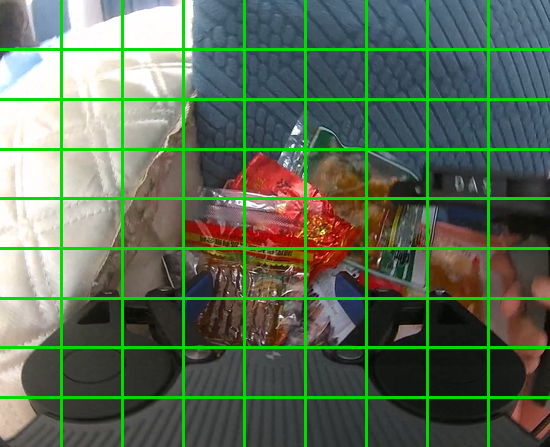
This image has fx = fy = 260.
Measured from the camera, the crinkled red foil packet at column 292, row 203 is 17.8 centimetres away.
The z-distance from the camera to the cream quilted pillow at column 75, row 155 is 9.8 centimetres.
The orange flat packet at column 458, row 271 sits 20.9 centimetres from the camera.
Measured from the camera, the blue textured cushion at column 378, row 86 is 15.3 centimetres away.
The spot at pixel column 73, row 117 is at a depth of 10.4 centimetres.
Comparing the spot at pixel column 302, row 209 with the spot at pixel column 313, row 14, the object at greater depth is the spot at pixel column 302, row 209.
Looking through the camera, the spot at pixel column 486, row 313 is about 18.8 centimetres away.
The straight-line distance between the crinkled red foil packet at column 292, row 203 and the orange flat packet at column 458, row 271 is 18.3 centimetres.
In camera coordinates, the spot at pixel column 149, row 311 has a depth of 8.3 centimetres.
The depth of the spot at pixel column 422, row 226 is 20.6 centimetres.
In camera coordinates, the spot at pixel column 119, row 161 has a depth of 11.3 centimetres.
